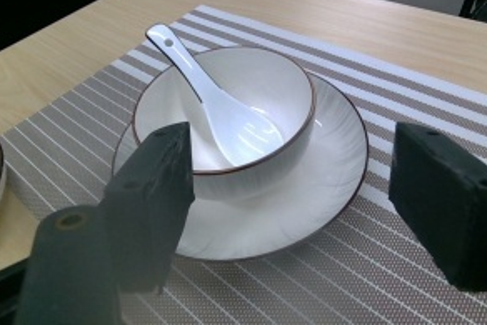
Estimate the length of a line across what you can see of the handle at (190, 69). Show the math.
Real span ~ 6.8 cm
Edge pixels: (154, 27), (213, 97)
Span in the image = sqrt((213 - 154)**2 + (97 - 27)**2) = 92 px
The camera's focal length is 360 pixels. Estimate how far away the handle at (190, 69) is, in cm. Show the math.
Depth = focal length * real span / span in the image = 360 * 6.8 / 92 = 26.6 cm
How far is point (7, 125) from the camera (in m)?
0.352
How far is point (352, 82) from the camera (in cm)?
33.9
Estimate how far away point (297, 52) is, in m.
0.382
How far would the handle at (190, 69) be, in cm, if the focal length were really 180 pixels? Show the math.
Depth = focal length * real span / span in the image = 180 * 6.8 / 92 = 13.3 cm
